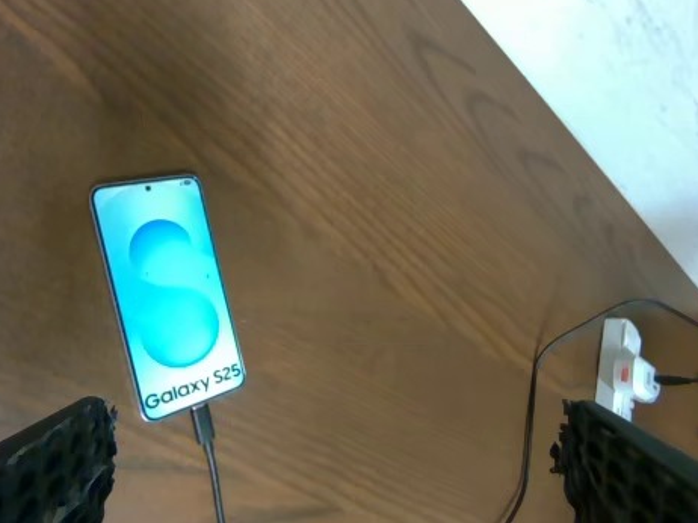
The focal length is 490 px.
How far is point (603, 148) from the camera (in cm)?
68.9
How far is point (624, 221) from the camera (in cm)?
75.3
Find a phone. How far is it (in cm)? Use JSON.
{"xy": [182, 345], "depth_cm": 31.0}
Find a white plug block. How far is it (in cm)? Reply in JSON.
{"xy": [627, 384], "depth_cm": 60.1}
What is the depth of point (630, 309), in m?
0.733
